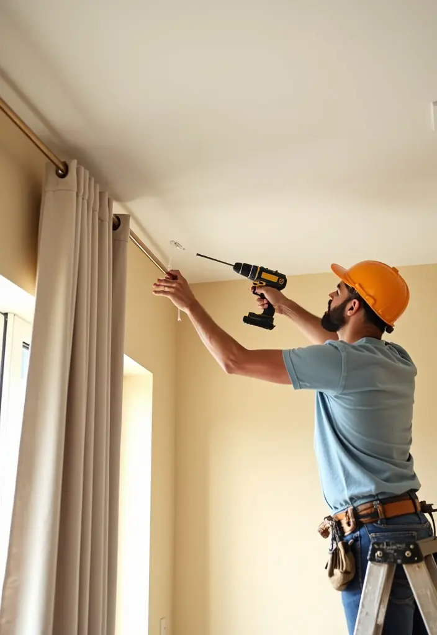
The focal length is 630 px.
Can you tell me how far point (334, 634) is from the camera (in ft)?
9.18

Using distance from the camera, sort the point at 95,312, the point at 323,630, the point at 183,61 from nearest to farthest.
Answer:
the point at 183,61, the point at 95,312, the point at 323,630

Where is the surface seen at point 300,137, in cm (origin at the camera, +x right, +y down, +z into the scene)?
(28, -61, 214)

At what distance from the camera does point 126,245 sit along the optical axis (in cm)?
242

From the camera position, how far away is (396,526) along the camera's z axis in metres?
1.67

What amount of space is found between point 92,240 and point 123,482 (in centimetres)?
123

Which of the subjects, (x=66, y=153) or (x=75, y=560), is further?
(x=66, y=153)

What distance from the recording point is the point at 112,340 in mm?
2312

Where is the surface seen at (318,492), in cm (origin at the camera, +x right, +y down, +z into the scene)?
(48, 84, 303)

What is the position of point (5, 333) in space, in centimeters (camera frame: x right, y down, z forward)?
(-74, 6, 218)

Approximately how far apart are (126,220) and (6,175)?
59 cm

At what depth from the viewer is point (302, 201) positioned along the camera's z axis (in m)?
2.57

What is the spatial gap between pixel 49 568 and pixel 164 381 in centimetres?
155

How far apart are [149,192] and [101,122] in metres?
0.48

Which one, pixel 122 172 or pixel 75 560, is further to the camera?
pixel 122 172

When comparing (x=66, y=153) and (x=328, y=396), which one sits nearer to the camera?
(x=328, y=396)

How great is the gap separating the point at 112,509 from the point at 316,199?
1.43 metres

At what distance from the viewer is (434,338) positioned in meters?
3.14

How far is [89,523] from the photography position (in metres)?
1.90

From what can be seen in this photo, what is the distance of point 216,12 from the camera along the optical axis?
1.61m

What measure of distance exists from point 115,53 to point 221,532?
2.24 meters

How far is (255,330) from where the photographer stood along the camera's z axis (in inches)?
131

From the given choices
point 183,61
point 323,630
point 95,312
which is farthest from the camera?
point 323,630
